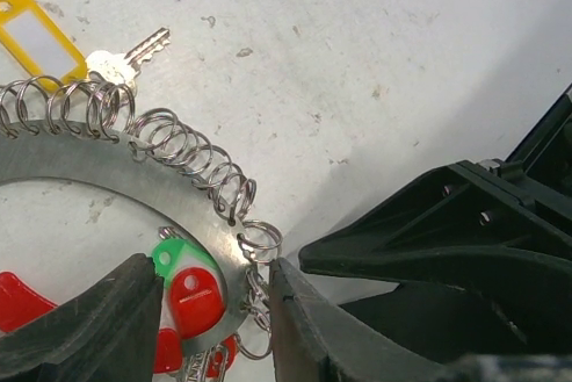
Query: Between the red-tagged key at (x=11, y=305) and the silver key at (x=120, y=67), which object is the closer one to the gripper's fingertips?
Result: the red-tagged key
Query: camera frame: the location of the yellow tag at (x=20, y=24) relative to the silver key at (x=120, y=67), as left/right, up/down, forward/back distances?
Result: left by 3.7cm, up by 1.2cm, back by 2.0cm
